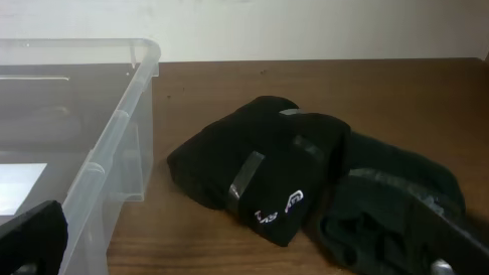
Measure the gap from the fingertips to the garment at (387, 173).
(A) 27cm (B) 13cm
A
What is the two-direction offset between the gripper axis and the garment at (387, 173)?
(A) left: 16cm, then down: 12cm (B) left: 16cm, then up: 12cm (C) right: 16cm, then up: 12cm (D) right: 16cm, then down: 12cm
D
